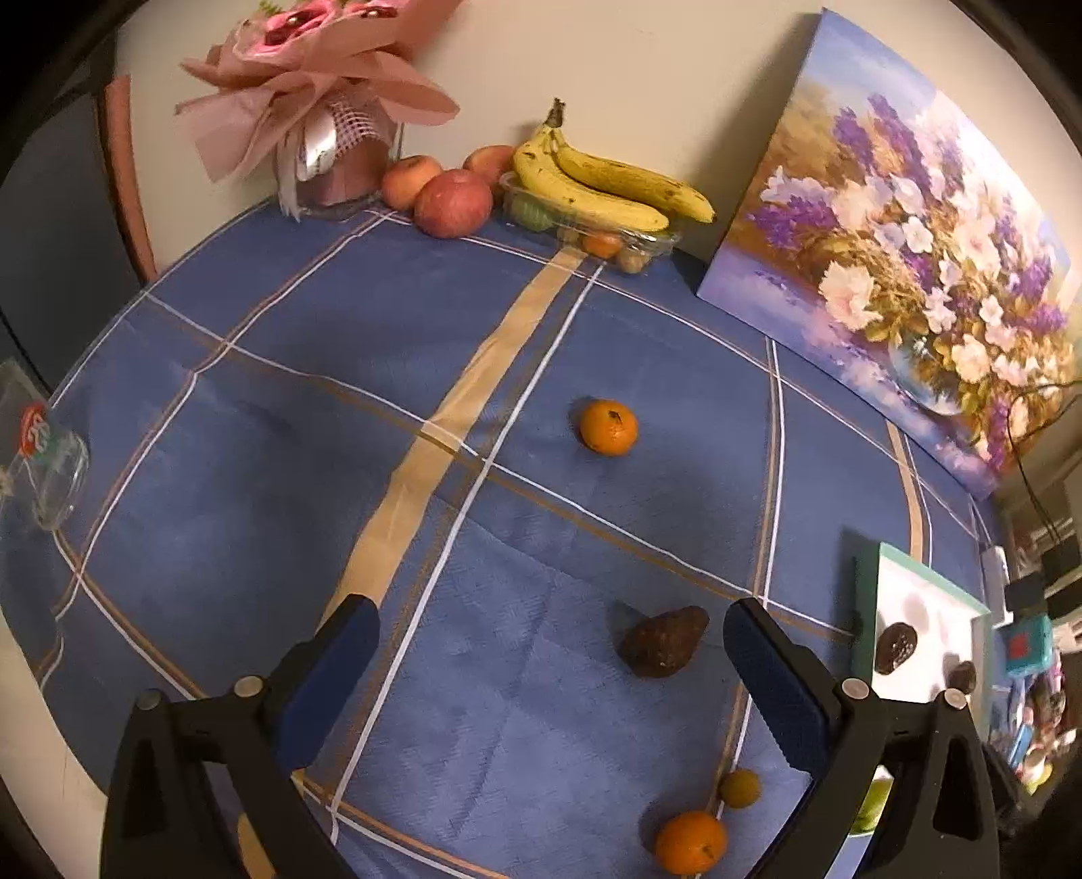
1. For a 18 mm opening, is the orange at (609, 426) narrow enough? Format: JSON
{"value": false}
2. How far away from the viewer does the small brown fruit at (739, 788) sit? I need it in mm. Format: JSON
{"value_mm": 160}
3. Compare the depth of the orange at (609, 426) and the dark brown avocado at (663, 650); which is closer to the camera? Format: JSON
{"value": "dark brown avocado"}
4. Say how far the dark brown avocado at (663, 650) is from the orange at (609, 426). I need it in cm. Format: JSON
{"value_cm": 13.2}
